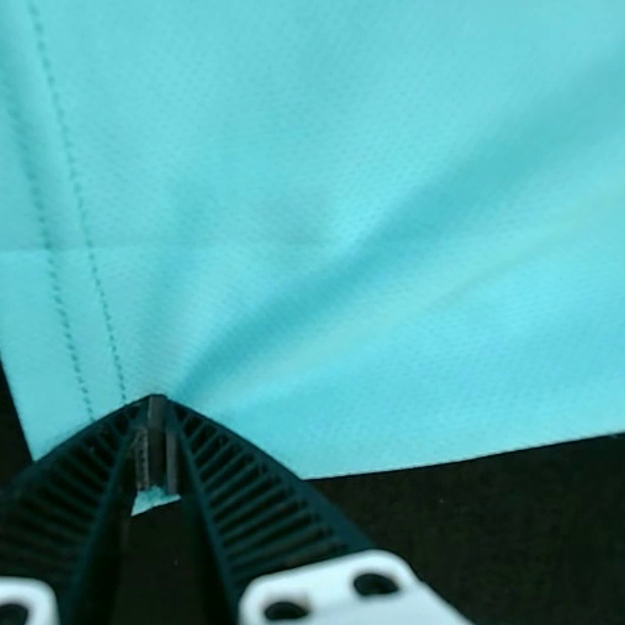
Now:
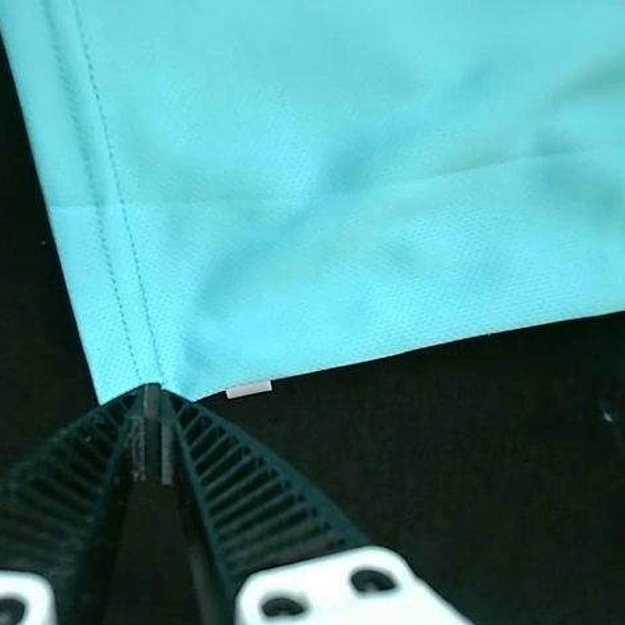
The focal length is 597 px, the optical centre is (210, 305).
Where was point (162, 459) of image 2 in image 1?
on the gripper
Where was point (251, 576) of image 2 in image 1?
on the gripper
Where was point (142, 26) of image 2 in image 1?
out of view
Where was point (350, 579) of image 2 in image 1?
on the gripper
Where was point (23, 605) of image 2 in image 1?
on the gripper
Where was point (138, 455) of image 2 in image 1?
on the gripper
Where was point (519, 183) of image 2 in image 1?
out of view
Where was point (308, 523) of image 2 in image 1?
on the gripper
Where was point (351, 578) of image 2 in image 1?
on the gripper
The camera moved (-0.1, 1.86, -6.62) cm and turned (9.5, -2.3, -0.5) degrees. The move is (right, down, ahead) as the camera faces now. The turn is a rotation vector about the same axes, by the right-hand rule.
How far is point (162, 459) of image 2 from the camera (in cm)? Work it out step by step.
In image 1: it moves with the camera, so can't triangulate
Depth by eye ≈ 11.6 cm
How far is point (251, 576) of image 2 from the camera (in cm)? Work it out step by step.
In image 1: it moves with the camera, so can't triangulate
Depth by eye ≈ 7.9 cm
